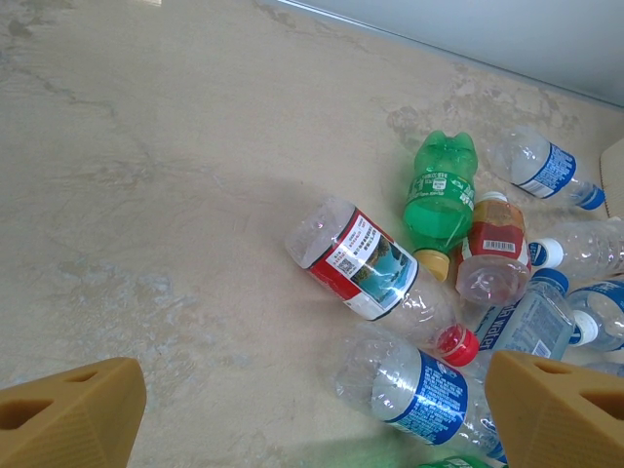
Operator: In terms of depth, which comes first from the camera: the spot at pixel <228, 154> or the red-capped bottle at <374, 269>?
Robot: the red-capped bottle at <374, 269>
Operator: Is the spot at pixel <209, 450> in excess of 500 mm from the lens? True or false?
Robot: false
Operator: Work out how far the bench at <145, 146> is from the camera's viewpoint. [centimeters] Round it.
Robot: 31 cm
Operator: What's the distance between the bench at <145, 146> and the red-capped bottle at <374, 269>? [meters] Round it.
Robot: 0.21 m
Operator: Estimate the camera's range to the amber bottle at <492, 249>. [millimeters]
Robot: 322 mm
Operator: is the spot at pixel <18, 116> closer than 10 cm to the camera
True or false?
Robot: false
